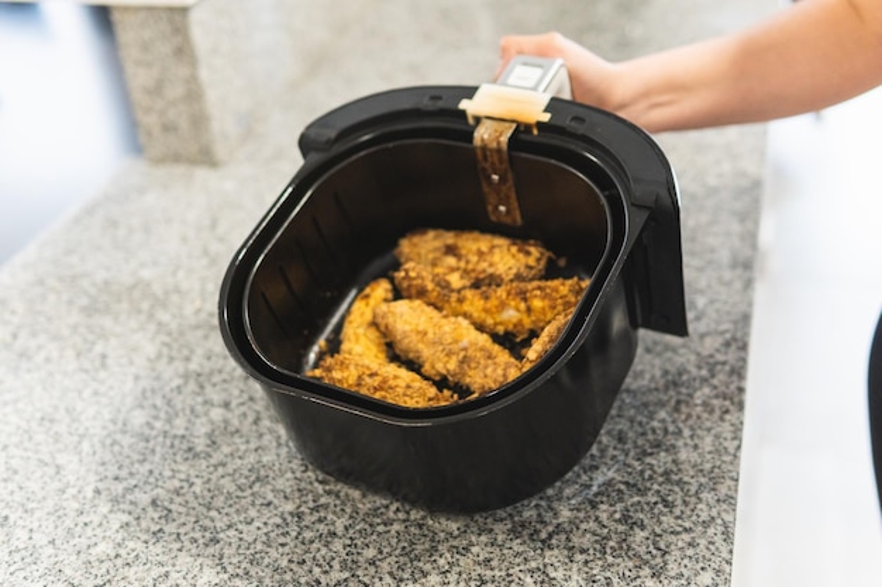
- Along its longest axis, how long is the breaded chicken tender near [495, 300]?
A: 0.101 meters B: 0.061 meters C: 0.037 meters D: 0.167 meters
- A
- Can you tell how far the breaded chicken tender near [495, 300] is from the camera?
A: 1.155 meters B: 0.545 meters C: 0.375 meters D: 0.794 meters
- D
